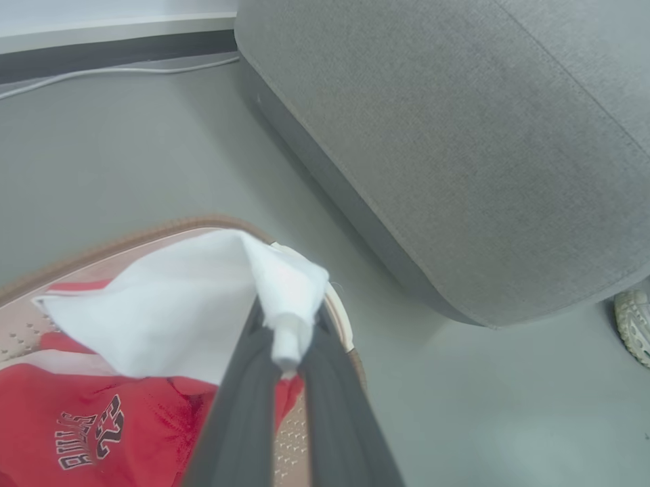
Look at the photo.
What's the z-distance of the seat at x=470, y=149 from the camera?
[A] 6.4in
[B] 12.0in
B
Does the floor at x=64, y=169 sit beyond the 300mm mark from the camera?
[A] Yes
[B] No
A
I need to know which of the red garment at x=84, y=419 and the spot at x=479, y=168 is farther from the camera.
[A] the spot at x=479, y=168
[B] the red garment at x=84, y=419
A
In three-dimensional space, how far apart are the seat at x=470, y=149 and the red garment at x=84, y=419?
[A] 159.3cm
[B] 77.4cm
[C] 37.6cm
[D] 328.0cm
C
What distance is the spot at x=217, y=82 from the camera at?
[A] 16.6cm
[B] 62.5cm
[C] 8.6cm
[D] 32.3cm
B
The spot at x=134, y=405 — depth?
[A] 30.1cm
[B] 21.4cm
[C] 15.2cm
B
